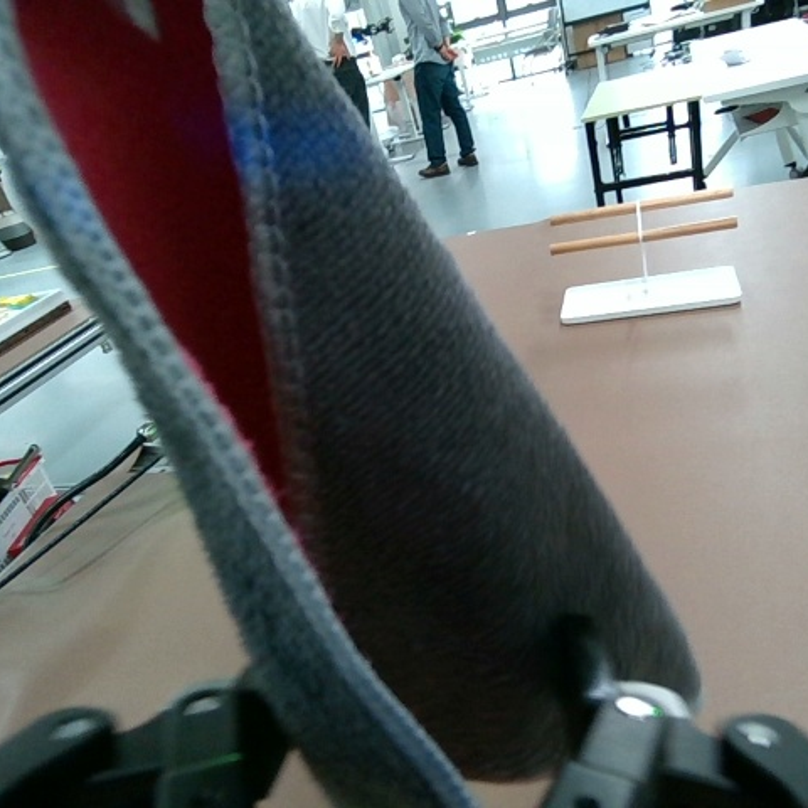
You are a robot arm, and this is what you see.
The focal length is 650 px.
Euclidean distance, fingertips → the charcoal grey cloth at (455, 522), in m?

~0.052 m.

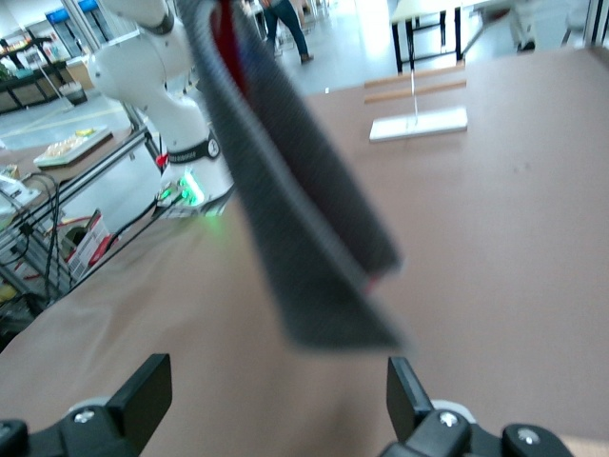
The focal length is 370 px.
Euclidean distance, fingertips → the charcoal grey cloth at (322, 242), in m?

~0.080 m.

